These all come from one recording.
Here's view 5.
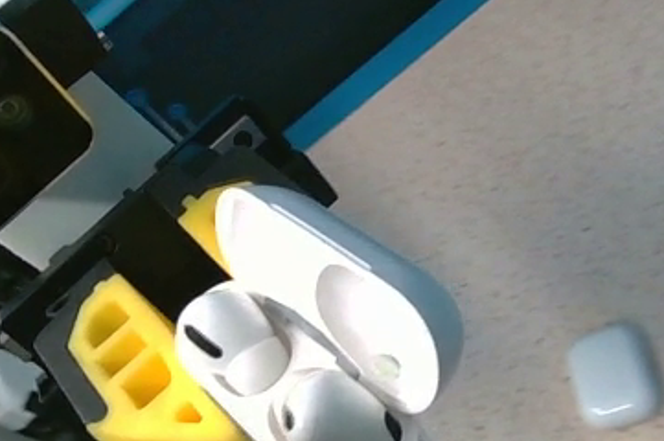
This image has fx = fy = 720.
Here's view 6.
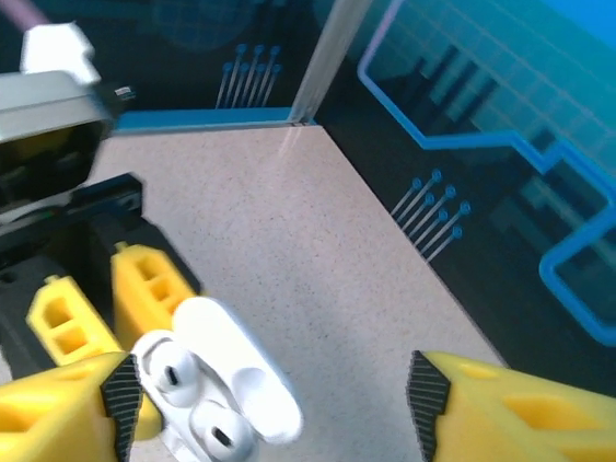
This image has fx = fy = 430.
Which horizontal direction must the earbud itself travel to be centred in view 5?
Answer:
Right
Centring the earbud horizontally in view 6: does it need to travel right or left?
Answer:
Right
